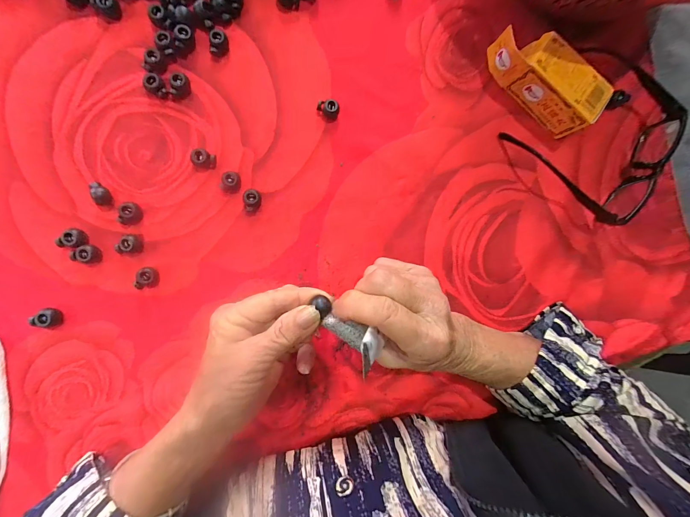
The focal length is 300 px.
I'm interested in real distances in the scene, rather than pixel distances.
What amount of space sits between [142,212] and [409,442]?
289 millimetres

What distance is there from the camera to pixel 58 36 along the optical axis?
0.240 metres

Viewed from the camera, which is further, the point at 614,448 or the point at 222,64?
the point at 222,64

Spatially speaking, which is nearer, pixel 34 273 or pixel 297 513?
pixel 297 513

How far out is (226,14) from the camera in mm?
253

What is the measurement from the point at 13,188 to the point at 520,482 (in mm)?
430

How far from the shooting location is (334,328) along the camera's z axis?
202mm

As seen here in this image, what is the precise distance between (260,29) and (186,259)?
21.1 cm

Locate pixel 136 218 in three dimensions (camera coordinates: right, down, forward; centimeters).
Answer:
(-17.6, -3.4, 25.2)

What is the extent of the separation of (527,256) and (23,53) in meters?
0.472

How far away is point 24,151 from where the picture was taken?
9.34 inches

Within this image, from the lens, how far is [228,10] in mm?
251

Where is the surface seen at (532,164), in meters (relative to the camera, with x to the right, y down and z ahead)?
(0.192, -0.097, 0.306)

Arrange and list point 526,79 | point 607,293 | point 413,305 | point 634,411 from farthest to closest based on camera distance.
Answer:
point 607,293 → point 526,79 → point 634,411 → point 413,305

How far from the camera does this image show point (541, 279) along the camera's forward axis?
0.995 feet

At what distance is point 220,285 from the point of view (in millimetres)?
266

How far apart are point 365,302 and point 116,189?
22.9cm

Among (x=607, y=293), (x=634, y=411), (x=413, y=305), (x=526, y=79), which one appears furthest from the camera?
(x=607, y=293)

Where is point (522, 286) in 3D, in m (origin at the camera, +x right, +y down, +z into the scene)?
(0.180, 0.029, 0.303)

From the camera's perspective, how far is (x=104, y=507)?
19.9 cm

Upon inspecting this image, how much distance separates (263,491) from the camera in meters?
0.223

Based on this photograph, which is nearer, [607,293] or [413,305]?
[413,305]

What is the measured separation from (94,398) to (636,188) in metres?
0.555
